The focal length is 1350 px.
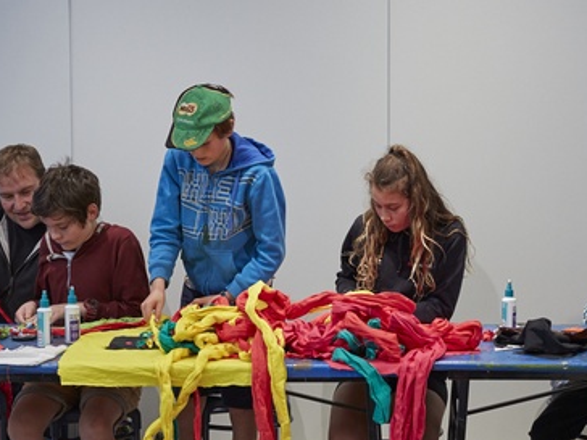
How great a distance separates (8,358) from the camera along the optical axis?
4.24 m

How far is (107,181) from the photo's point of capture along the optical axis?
5.83m

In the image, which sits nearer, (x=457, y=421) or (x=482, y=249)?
(x=457, y=421)

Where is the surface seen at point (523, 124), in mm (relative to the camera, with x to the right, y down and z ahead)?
(968, -403, 5671)

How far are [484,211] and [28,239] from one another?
188 centimetres

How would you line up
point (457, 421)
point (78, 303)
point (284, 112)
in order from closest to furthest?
point (457, 421) → point (78, 303) → point (284, 112)

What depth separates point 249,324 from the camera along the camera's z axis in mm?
4193

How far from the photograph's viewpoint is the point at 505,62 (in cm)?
567

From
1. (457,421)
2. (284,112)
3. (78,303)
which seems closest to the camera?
(457,421)

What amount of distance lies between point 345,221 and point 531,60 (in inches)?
40.8

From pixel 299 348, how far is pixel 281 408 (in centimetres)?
23

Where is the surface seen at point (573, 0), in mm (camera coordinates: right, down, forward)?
(1173, -922, 5640)

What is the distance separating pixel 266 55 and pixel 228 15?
0.76 ft

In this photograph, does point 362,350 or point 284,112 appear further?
point 284,112

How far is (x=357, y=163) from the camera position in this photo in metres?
5.73

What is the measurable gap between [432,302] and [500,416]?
4.47ft

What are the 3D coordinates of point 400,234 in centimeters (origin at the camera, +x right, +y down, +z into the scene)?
(38, 5, 474)

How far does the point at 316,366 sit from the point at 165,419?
0.48 meters

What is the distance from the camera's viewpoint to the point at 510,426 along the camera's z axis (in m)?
5.76

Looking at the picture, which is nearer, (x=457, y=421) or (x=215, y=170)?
(x=457, y=421)

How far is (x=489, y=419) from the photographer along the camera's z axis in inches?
227

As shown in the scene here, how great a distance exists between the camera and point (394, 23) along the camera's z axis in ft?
18.7

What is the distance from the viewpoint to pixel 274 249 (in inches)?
192
